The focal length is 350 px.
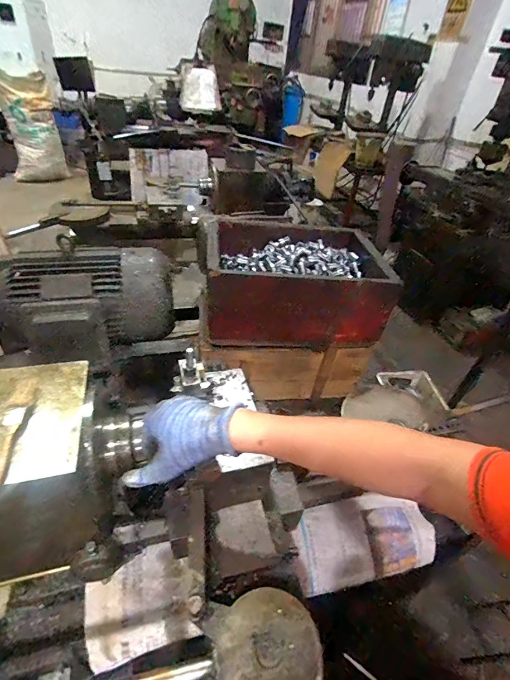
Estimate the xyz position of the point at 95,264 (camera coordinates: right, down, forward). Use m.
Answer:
(-0.299, -0.142, 0.655)

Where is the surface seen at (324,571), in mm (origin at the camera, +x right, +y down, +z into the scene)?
(105, 350, 538)

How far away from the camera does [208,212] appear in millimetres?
1345

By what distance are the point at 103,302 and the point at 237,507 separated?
0.417 meters

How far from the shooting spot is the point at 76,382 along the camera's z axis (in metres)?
0.412

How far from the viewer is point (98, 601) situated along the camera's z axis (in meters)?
0.476

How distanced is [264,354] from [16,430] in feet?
1.484

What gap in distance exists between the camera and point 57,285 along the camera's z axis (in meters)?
0.616

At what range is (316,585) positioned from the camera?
525mm

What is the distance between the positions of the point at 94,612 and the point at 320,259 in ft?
2.275

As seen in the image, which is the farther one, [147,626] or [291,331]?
[291,331]

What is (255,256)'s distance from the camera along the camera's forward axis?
2.508 ft

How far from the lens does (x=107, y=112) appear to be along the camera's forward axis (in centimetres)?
232.8

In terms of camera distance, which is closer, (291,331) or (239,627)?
(239,627)

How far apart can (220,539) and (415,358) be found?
2.227 ft

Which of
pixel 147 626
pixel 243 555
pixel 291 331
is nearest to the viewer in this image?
pixel 243 555

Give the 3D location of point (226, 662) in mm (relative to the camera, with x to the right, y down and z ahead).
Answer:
(-27, 304, 335)

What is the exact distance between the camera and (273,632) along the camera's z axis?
1.162 ft

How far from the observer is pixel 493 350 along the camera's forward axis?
75.8 cm

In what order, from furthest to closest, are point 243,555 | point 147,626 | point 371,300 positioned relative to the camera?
point 371,300
point 147,626
point 243,555

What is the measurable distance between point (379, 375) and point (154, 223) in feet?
2.864

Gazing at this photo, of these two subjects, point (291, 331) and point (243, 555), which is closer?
point (243, 555)

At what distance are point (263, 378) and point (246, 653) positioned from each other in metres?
0.462
